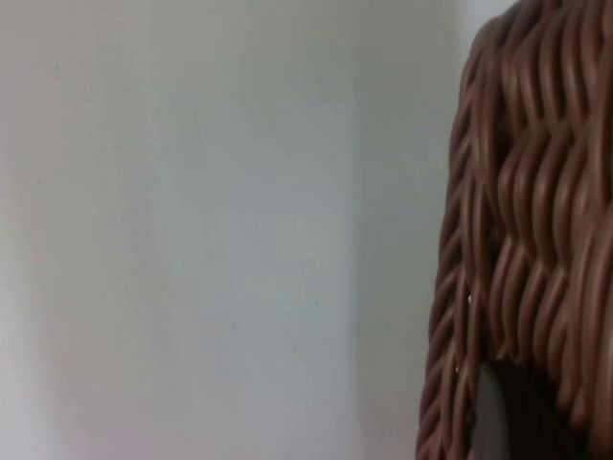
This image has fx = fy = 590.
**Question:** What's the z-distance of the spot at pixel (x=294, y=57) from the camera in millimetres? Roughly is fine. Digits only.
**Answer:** 255

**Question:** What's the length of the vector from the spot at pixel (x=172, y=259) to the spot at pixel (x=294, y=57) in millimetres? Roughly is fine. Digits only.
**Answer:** 101

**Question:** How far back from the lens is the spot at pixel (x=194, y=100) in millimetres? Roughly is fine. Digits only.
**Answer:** 239

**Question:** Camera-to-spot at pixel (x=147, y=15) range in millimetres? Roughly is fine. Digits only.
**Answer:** 225

